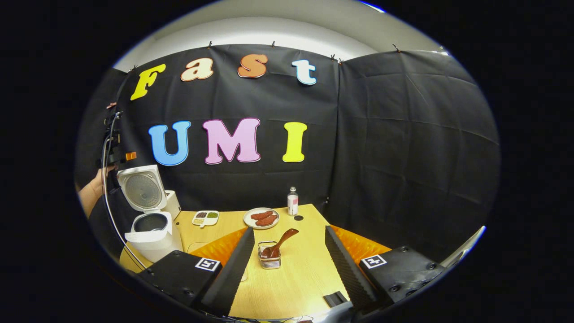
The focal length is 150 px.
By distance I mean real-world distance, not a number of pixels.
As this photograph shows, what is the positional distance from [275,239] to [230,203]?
489 millimetres

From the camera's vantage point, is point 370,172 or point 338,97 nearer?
point 370,172

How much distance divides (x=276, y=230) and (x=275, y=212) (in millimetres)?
154

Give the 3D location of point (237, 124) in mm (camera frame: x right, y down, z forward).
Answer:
(-318, -289, 839)

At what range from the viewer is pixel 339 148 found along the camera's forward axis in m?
1.05

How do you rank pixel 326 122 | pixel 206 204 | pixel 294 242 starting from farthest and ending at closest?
1. pixel 326 122
2. pixel 206 204
3. pixel 294 242

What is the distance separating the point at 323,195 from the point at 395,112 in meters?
0.90

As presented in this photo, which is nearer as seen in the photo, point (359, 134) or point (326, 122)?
point (359, 134)

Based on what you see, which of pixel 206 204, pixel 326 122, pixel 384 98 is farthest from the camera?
pixel 326 122

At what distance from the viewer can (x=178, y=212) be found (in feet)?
2.27

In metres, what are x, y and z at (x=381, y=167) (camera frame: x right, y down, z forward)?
(0.591, 0.022, 0.766)

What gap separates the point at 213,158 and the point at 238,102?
437 mm

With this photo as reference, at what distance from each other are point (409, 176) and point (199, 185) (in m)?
1.32

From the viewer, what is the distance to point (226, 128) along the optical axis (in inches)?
32.38

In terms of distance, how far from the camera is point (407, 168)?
2.032 feet

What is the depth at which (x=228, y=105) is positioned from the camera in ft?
2.60

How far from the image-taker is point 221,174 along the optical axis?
869 millimetres

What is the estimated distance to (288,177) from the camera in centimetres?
100.4

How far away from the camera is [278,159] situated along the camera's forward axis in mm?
961

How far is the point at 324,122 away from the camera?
1.02 meters

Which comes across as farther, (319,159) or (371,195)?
(319,159)

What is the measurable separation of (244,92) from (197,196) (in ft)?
2.84

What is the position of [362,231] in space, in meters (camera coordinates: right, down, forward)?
(0.543, 0.550, 0.837)
